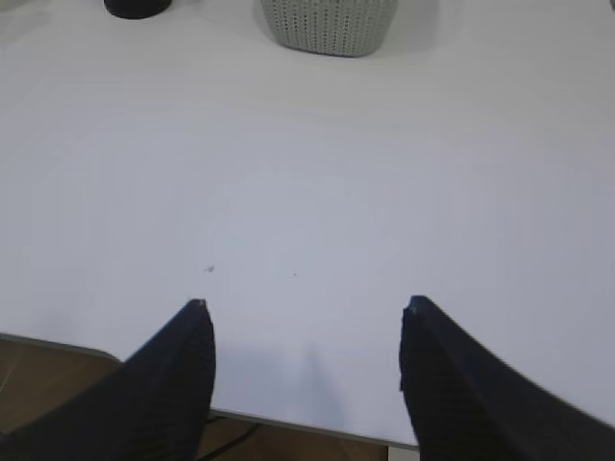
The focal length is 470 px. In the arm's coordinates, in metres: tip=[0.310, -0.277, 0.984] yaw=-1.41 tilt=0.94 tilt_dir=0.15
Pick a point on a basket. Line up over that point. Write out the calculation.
Basket: pixel (336, 28)
Going straight down, the gripper lands at: (295, 413)
Offset right in the image ≈ 0.043 m
Offset up in the image ≈ 0.362 m
Image right, in the arm's axes = (cos(yaw), sin(yaw)) = (cos(-1.41), sin(-1.41)) = (0.160, -0.987)
Image up, in the arm's axes = (-sin(yaw), cos(yaw)) = (0.987, 0.160)
Move = offset right * image right + offset up * image up = 0.043 * (0.160, -0.987) + 0.362 * (0.987, 0.160) = (0.364, 0.015) m
New position = tip + move = (0.310, -0.277) + (0.364, 0.015) = (0.674, -0.262) m
Distance to move = sqrt(0.364^2 + 0.015^2) = 0.364 m
Lined up before the move (within 0.02 m)? 0.364 >= 0.02, so no
